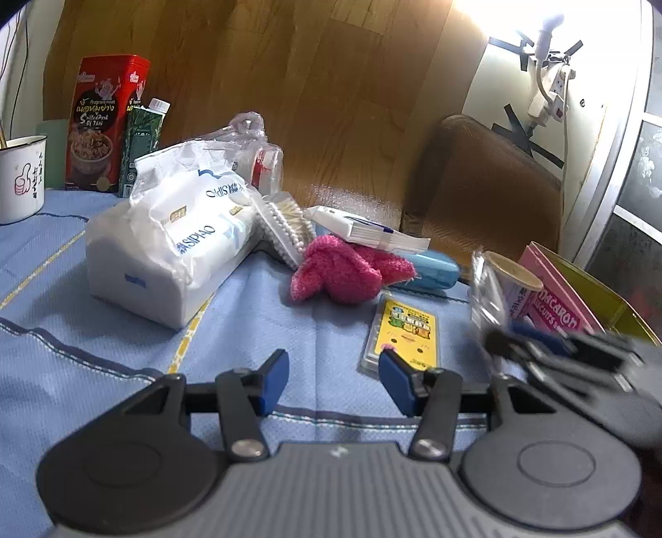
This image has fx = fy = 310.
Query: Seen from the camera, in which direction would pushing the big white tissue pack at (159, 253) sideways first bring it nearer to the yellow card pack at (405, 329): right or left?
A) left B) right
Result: B
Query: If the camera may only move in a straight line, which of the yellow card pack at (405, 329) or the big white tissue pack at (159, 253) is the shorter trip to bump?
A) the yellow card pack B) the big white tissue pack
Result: B
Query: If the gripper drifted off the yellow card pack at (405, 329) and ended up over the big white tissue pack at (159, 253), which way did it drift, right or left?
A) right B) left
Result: B
